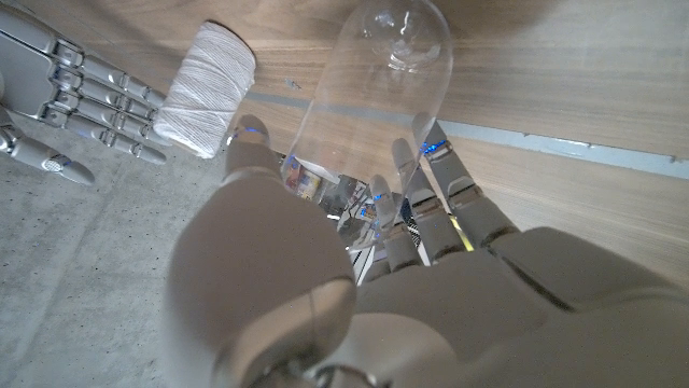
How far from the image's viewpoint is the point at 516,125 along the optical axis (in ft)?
0.505

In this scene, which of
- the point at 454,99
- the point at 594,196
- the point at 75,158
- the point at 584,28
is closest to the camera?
the point at 584,28

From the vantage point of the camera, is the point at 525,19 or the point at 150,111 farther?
the point at 150,111

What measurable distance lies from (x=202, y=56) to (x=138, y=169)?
26.66 inches

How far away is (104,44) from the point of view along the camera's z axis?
437 millimetres

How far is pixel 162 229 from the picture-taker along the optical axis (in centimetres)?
77.2

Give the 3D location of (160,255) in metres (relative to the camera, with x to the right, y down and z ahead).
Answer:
(-0.615, 0.153, 0.794)

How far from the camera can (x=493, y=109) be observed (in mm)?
150

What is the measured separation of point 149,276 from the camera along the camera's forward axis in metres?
0.783

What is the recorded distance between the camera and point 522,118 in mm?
146

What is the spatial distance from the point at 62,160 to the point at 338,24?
1.034 feet

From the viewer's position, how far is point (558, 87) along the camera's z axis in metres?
0.118

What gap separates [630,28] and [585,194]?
0.145m

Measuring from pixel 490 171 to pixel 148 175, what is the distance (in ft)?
2.831

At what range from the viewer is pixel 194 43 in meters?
0.199

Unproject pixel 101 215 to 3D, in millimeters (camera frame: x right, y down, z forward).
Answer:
(-658, 23, 643)

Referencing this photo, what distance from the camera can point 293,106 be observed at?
29.7 centimetres

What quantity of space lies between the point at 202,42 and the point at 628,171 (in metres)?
0.313

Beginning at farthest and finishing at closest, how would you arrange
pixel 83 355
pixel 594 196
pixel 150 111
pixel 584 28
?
pixel 83 355 → pixel 150 111 → pixel 594 196 → pixel 584 28

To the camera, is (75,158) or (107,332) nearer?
(75,158)

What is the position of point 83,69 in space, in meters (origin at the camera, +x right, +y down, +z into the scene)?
(-0.278, -0.133, 0.253)

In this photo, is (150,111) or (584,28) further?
(150,111)

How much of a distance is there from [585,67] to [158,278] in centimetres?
105.7
